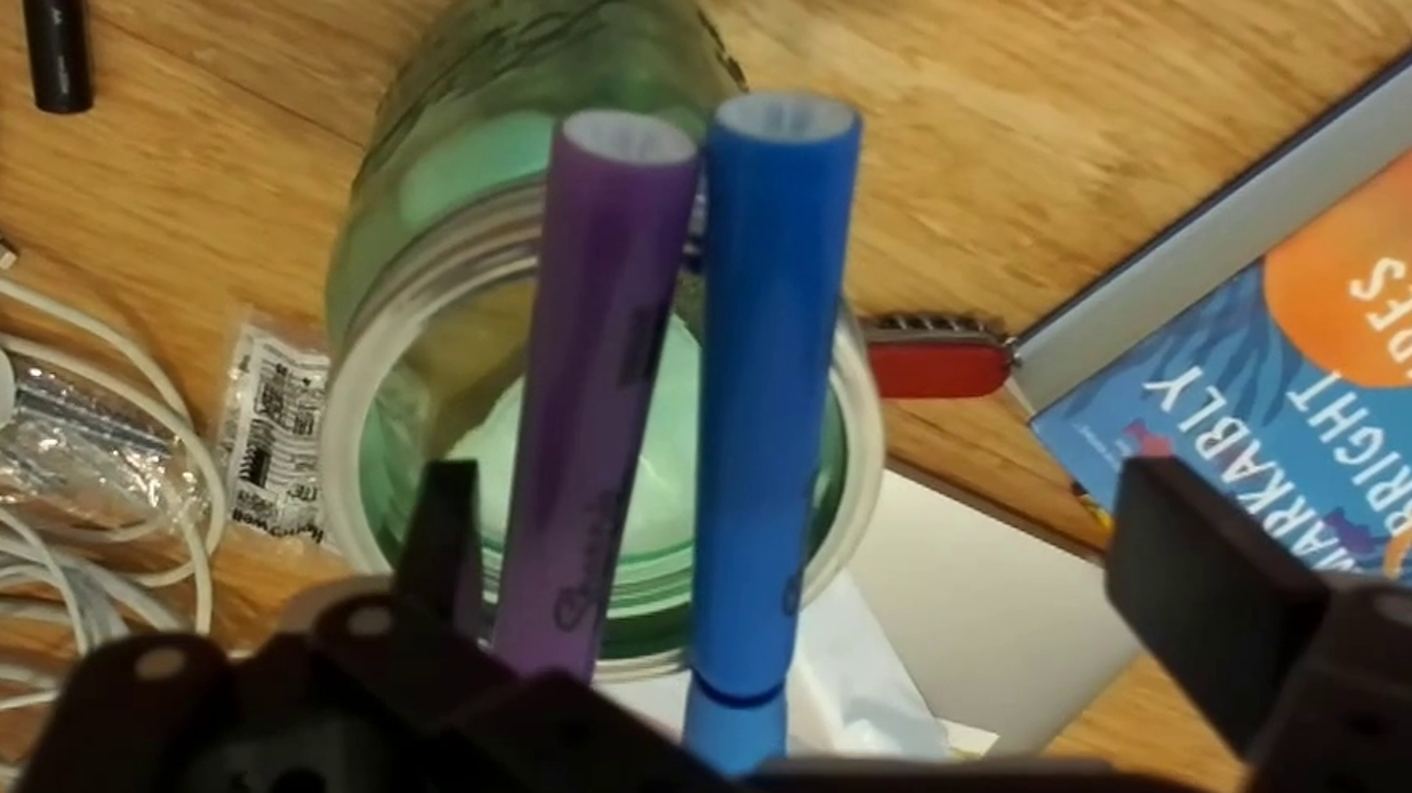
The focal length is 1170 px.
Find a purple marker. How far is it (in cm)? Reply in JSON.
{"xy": [621, 175], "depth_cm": 13.3}
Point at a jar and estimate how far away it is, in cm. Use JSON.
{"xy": [578, 34], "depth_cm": 21.6}
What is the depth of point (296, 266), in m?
0.34
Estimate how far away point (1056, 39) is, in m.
0.31
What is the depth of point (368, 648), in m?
0.11
